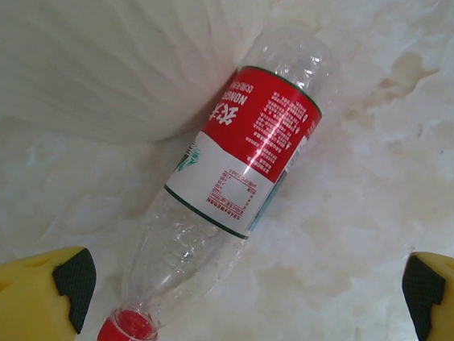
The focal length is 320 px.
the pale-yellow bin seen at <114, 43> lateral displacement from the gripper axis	left by 50 mm
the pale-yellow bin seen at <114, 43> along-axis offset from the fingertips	53 mm
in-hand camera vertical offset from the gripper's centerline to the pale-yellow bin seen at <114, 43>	up by 56 mm
